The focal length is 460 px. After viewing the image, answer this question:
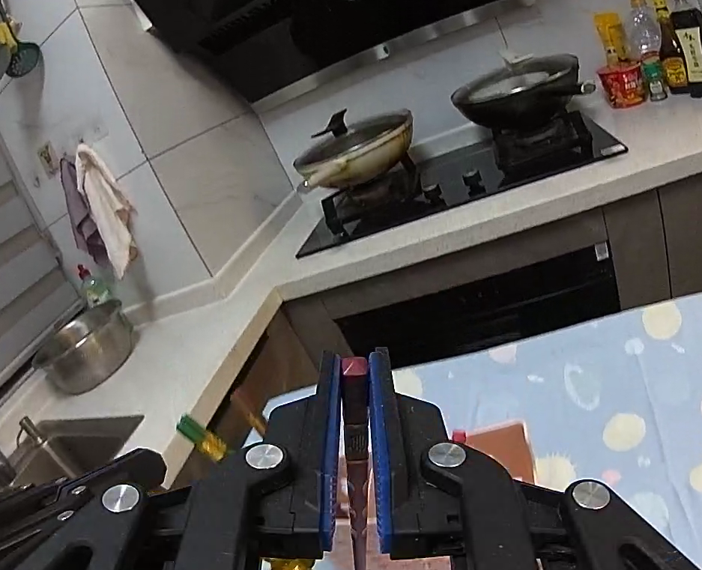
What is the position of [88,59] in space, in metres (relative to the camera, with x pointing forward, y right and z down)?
(0.805, -0.577, -0.478)

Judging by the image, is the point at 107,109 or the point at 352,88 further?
the point at 352,88

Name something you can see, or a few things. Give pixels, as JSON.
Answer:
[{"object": "dark red chopstick", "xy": [358, 535]}]

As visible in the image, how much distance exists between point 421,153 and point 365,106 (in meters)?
0.22

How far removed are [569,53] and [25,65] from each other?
142.8cm

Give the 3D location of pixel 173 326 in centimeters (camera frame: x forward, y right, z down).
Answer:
(102.2, -41.1, 10.1)

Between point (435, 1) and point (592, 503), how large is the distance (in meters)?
1.25

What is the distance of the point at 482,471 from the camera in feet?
0.24

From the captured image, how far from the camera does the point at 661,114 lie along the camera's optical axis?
2.783 feet

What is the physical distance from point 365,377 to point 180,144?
104.8 centimetres

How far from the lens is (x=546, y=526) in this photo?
0.07 meters

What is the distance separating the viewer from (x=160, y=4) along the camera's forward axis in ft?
2.96

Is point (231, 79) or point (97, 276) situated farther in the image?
point (231, 79)

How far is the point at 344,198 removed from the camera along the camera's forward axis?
1.18m

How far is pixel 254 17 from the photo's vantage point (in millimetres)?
987

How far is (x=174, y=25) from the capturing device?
95.1 centimetres

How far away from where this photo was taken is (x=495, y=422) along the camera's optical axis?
1.584 feet
